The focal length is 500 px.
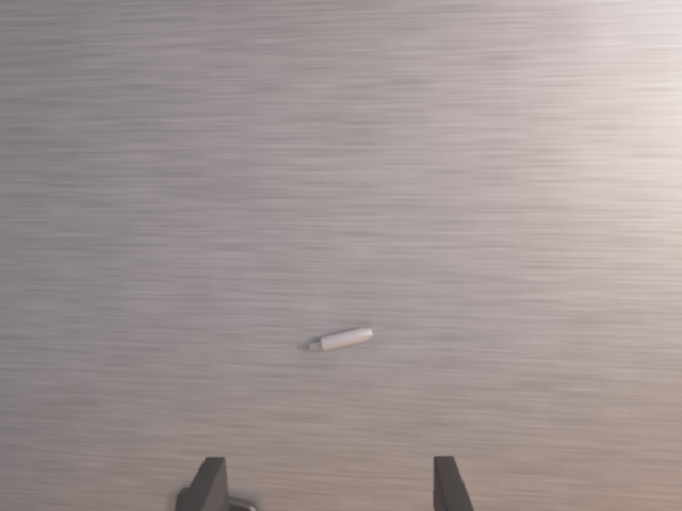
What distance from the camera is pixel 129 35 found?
1.276 ft

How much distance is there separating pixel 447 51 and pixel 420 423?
0.294 meters

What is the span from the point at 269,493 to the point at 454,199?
0.300 m

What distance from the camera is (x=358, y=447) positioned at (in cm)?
42.5

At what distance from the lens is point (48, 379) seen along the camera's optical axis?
444mm

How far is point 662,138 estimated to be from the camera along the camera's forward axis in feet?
1.189

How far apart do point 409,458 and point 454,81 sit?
30.6 cm

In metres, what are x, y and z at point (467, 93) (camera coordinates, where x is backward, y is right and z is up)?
(-0.371, 0.094, 0.121)

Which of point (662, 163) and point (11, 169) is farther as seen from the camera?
point (11, 169)

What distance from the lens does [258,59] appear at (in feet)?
1.253

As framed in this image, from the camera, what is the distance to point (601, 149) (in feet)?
1.206

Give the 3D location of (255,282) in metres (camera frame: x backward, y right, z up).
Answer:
(-0.411, -0.071, -0.022)

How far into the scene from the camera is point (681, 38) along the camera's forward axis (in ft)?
1.151

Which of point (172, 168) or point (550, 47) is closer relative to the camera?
point (550, 47)

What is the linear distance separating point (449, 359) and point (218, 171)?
0.784ft

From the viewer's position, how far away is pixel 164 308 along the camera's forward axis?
16.62 inches
